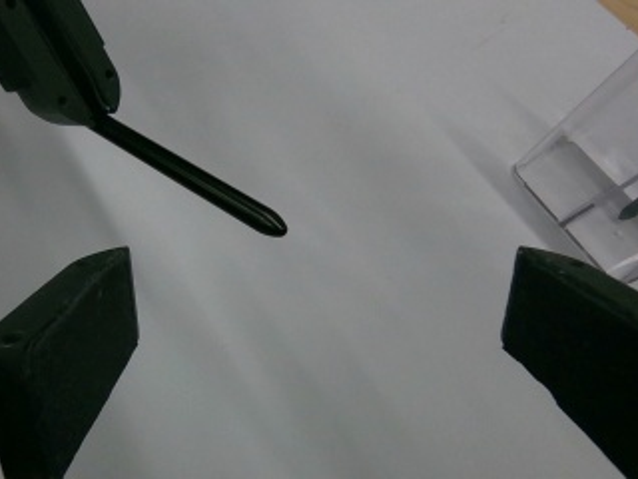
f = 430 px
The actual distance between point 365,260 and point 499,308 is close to 7.1 centimetres.
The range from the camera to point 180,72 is 24.3 centimetres.
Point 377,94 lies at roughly 27.0 centimetres from the camera.
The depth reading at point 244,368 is 18.2 centimetres.
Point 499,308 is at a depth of 22.4 centimetres.
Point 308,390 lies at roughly 18.4 centimetres from the camera.
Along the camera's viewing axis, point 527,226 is 25.1 centimetres out.
